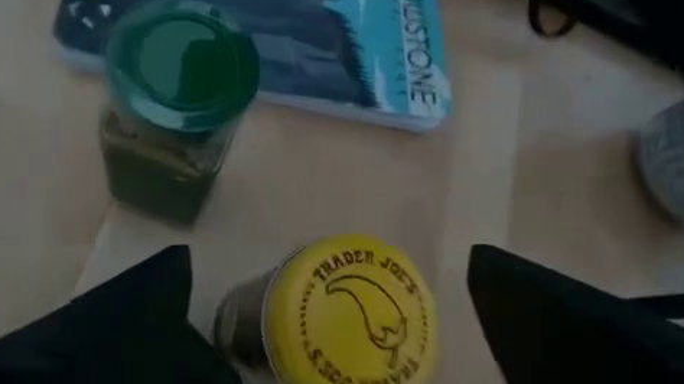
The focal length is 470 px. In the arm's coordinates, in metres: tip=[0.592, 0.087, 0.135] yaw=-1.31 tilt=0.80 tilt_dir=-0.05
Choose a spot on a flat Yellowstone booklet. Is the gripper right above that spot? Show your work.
Flat Yellowstone booklet: at (270, 2)
Going straight down, the gripper lands at: (308, 278)
Offset right in the image ≈ 0.012 m (measured in the arm's xy plane; from this camera angle, the point appears left of the landing spot)
Offset up in the image ≈ 0.179 m
Image right, in the arm's axes = (cos(yaw), sin(yaw)) = (cos(-1.31), sin(-1.31)) = (0.258, -0.966)
Image up, in the arm's axes = (-sin(yaw), cos(yaw)) = (0.966, 0.258)
Move = offset right · image right + offset up · image up = 0.012 · (0.258, -0.966) + 0.179 · (0.966, 0.258) = (0.176, 0.035) m
New position = tip + move = (0.592, 0.087) + (0.176, 0.035) = (0.768, 0.122) m
Distance to move = √(0.176² + 0.035²) = 0.179 m
Lined up (within 0.02 m)? 0.179 ≥ 0.02, so no
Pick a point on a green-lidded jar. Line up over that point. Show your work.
Green-lidded jar: at (179, 104)
Going straight down, the gripper lands at: (308, 278)
Offset right in the image ≈ -0.037 m
Offset up in the image ≈ 0.046 m
Image right, in the arm's axes = (cos(yaw), sin(yaw)) = (cos(-1.31), sin(-1.31)) = (0.258, -0.966)
Image up, in the arm's axes = (-sin(yaw), cos(yaw)) = (0.966, 0.258)
Move = offset right · image right + offset up · image up = -0.037 · (0.258, -0.966) + 0.046 · (0.966, 0.258) = (0.035, 0.048) m
New position = tip + move = (0.592, 0.087) + (0.035, 0.048) = (0.627, 0.135) m
Distance to move = √(0.035² + 0.048²) = 0.059 m
Lined up before moving (within 0.02 m)? 0.059 ≥ 0.02, so no
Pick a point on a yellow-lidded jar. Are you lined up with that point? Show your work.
Yellow-lidded jar: at (348, 326)
Going straight down, the gripper lands at: (308, 278)
Offset right in the image ≈ 0.011 m
Offset up in the image ≈ -0.012 m
Image right, in the arm's axes = (cos(yaw), sin(yaw)) = (cos(-1.31), sin(-1.31)) = (0.258, -0.966)
Image up, in the arm's axes = (-sin(yaw), cos(yaw)) = (0.966, 0.258)
Move = offset right · image right + offset up · image up = 0.011 · (0.258, -0.966) + (-0.012) · (0.966, 0.258) = (-0.009, -0.014) m
New position = tip + move = (0.592, 0.087) + (-0.009, -0.014) = (0.583, 0.073) m
Distance to move = √((-0.009)² + (-0.014)²) = 0.017 m
Lined up (within 0.02 m)? 0.017 < 0.02, so yes
